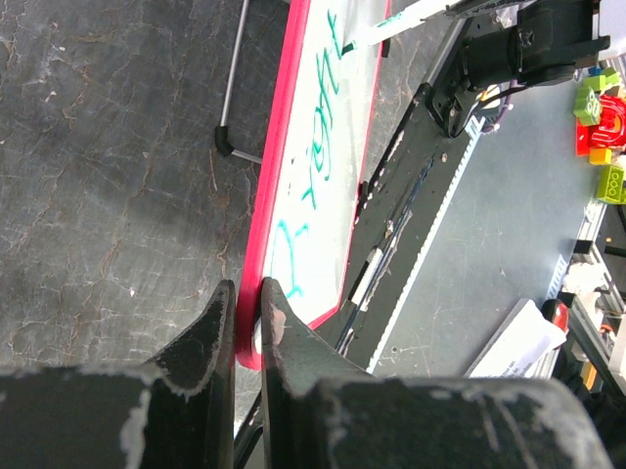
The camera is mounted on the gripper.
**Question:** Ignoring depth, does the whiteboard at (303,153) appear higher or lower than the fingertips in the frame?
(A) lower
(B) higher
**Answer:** B

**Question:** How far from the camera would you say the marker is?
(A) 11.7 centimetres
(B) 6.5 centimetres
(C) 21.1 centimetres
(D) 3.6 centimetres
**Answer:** C

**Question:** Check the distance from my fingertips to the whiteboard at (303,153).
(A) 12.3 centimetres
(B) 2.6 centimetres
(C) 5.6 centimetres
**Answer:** C

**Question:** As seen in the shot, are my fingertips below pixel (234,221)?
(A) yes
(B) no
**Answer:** A

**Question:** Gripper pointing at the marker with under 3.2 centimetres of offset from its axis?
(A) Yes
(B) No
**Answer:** B

